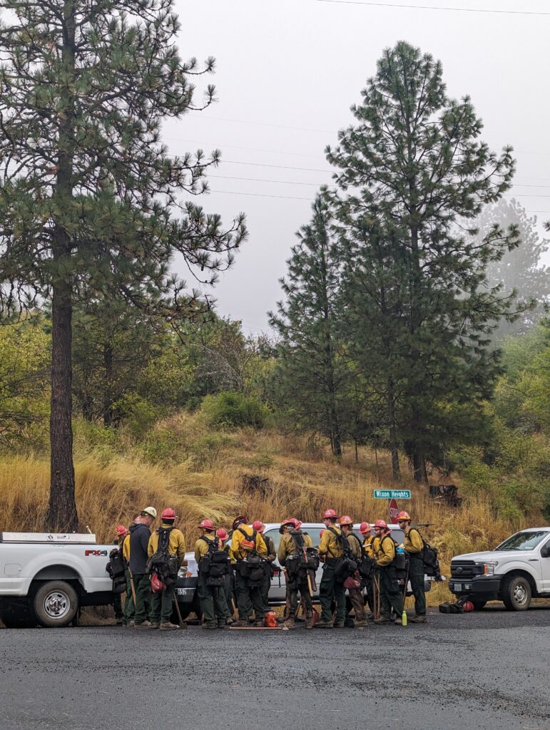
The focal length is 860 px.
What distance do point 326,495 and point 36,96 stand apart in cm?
1371

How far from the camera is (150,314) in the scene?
17.4m

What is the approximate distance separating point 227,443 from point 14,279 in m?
13.6

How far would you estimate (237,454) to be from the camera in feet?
92.3

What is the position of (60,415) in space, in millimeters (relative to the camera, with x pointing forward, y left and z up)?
(17562, 4354, -1038)

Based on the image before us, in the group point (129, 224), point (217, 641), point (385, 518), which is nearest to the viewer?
point (217, 641)

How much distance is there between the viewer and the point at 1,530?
18.0m

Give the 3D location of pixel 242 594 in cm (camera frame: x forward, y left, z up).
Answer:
(1383, 53, -369)

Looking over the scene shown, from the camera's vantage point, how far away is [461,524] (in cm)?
2553

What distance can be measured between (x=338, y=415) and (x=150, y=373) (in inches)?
268

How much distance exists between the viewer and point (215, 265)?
686 inches

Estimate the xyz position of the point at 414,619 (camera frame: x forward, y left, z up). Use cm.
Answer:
(1460, -235, -431)

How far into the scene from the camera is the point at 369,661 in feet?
32.6

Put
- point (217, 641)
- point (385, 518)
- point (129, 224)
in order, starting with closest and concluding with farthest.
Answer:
point (217, 641), point (129, 224), point (385, 518)

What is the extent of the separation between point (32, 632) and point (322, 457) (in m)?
19.2

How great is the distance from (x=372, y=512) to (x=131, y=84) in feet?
44.3

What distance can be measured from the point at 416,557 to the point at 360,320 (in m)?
14.0

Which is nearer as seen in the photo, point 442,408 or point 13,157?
point 13,157

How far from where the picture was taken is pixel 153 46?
680 inches

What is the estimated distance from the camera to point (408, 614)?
51.9ft

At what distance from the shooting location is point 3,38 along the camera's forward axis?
17.2m

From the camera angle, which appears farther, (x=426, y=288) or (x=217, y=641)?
(x=426, y=288)

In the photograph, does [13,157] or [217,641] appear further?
[13,157]
